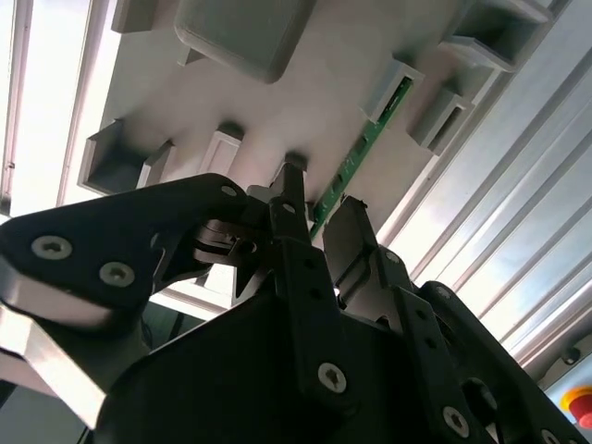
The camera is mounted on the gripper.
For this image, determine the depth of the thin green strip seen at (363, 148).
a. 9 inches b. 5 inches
a
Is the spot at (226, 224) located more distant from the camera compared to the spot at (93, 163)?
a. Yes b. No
b
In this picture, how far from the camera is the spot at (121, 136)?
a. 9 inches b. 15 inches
a
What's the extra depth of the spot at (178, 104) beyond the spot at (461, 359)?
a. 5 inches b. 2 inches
a
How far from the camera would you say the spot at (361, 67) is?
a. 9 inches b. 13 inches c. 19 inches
a
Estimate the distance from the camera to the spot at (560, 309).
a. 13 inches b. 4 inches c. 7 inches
a
